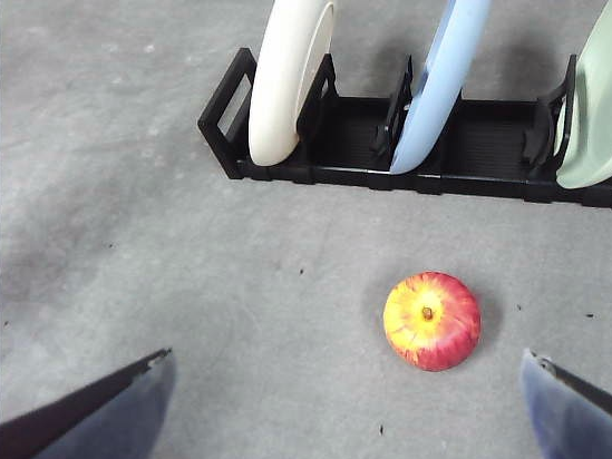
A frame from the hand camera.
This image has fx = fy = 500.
Determine the axial distance between the fingertips and the apple at x=431, y=322. (in cm) Just the number. -> 20.2
Tell me the sideways distance I'd have to cover to line up with the rack at x=362, y=149. (in cm) Just the number. Count left as positive. -> -0.4
Is the apple at x=431, y=322 sitting left or right of the fingertips? -> right
